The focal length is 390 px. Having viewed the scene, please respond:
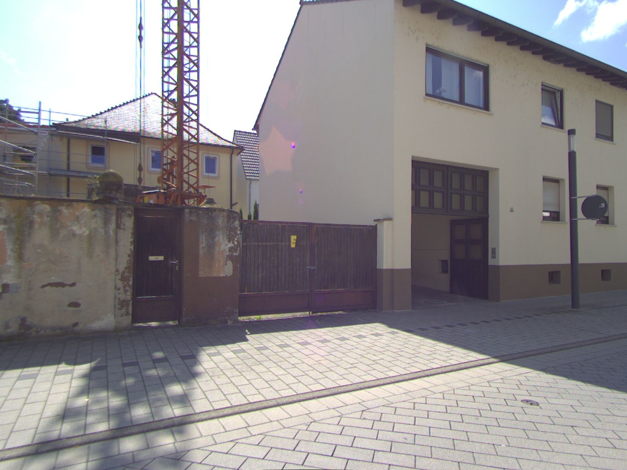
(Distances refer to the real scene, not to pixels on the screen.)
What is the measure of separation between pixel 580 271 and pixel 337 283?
9.39 m

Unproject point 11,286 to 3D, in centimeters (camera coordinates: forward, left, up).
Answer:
(576, 456, -74)

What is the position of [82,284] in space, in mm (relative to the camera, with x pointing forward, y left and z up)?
(6240, 3763, -772)

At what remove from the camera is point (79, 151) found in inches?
844

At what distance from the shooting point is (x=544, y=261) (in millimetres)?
12028

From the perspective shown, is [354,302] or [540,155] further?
[540,155]

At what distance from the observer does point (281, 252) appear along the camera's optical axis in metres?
8.26

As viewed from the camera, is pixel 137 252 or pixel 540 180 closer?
pixel 137 252

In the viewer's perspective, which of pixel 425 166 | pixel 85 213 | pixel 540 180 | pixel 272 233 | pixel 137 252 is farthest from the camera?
pixel 540 180

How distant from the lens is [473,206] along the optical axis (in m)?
11.1

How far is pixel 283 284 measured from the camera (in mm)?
8245

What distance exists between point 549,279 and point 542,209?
2.26 meters

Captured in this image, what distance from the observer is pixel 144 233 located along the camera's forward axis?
6.99 meters

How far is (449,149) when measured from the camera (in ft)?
33.4

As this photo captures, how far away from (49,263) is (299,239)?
14.9 feet

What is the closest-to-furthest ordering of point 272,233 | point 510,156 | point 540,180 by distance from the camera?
1. point 272,233
2. point 510,156
3. point 540,180

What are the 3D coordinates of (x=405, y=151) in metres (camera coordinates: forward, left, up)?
(9.42, -2.22, 1.94)

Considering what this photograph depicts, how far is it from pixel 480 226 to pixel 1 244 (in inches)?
442

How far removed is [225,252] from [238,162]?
925 inches

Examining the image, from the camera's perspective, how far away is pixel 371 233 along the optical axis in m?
9.31

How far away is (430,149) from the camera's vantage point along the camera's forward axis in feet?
32.2

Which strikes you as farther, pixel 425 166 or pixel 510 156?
pixel 510 156

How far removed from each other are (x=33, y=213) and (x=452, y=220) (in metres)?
10.9
